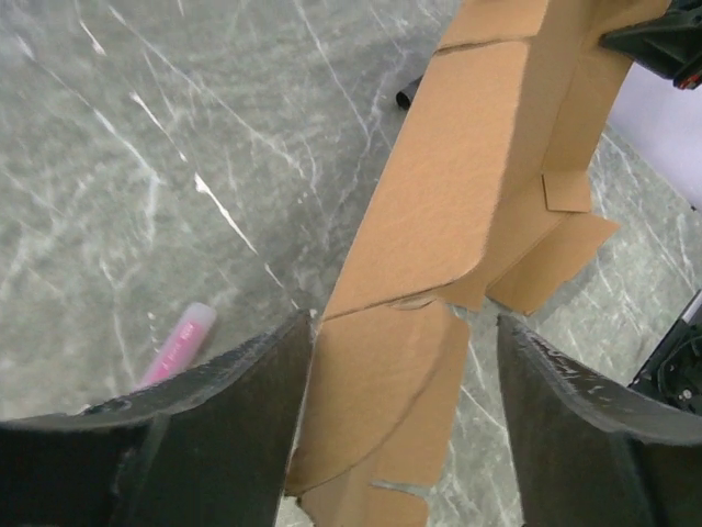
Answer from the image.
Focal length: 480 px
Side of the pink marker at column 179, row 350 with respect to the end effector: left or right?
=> left
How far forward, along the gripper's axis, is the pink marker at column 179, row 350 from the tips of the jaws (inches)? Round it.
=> 4 inches
